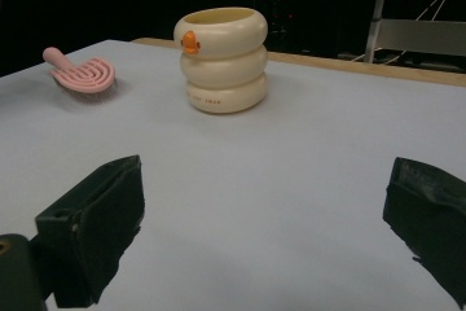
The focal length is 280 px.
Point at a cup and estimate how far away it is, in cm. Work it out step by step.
Position in the image: (224, 58)
Edges: (180, 60), (267, 60)
Span in the image = 267 - 180 = 87 px
Real span ≈ 9.6 cm
Depth = focal length × real span / span in the image = 280 × 9.6 / 87 = 30.9 cm
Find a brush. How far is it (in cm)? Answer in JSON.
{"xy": [86, 73], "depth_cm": 39.5}
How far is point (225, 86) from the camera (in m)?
0.303
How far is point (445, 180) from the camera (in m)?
0.070
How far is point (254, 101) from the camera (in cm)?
32.5
